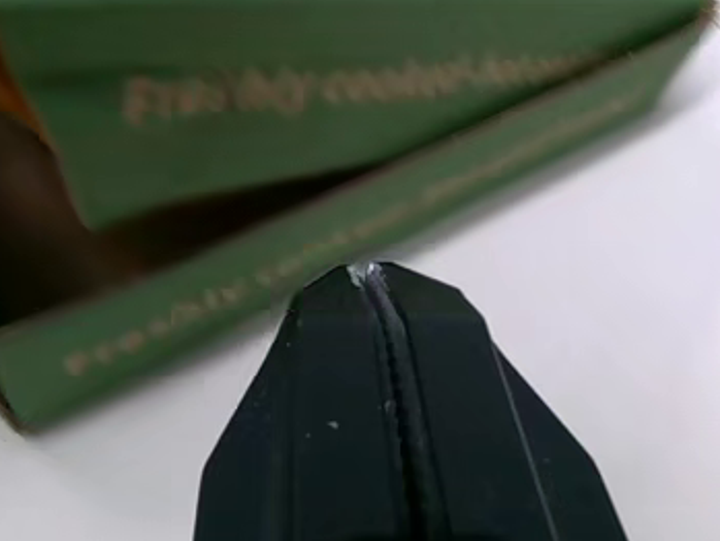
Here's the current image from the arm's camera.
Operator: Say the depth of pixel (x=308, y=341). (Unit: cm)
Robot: Approximately 7.5 centimeters.
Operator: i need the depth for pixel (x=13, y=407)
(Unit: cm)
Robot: Approximately 15.8 centimeters.
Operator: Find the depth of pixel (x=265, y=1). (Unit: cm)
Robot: Approximately 12.7 centimeters.
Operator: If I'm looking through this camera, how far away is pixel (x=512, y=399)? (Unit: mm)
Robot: Approximately 72 millimeters.
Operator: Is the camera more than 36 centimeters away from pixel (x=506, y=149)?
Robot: No.
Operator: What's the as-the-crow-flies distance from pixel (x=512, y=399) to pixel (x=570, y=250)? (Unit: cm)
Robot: Approximately 14.5 centimeters.
